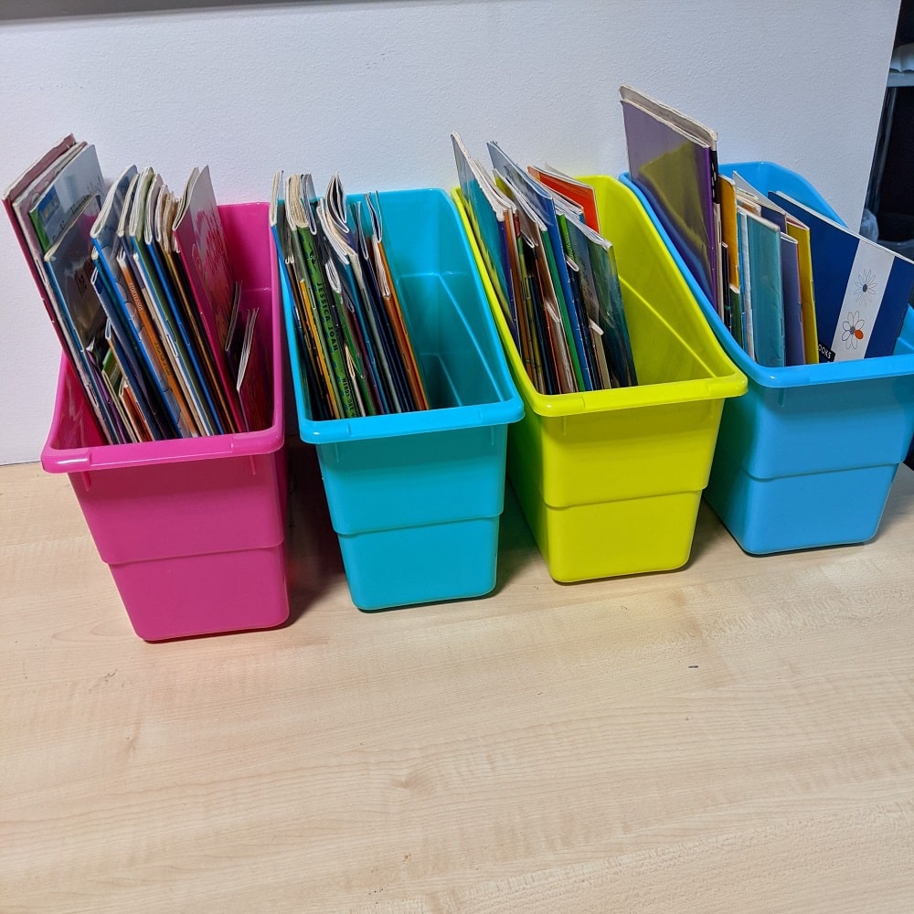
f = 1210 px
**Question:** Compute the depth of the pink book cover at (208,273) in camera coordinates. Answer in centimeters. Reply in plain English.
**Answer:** From the look of it, the pink book cover at (208,273) is 84.6 cm from the camera.

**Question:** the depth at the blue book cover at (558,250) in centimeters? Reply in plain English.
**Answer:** Measured from the camera, the blue book cover at (558,250) is 81.4 cm away.

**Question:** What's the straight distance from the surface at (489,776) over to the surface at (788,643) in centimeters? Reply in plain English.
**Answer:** The distance from the surface at (489,776) to the surface at (788,643) is 23.4 cm.

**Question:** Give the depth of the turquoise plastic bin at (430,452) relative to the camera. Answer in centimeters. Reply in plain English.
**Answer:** The turquoise plastic bin at (430,452) sits 80.0 cm from the camera.

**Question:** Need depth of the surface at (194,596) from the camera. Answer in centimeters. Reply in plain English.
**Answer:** The range from the camera to the surface at (194,596) is 83.7 cm.

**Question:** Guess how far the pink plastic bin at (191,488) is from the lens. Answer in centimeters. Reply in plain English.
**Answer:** The camera sees the pink plastic bin at (191,488) at a depth of 78.5 cm.

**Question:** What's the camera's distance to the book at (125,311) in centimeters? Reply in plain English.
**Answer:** The book at (125,311) appears at a camera distance of 77.5 cm.

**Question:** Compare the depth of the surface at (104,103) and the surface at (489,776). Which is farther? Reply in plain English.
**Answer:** Of the surface at (104,103) and the surface at (489,776), the more remote from the camera is the surface at (104,103).

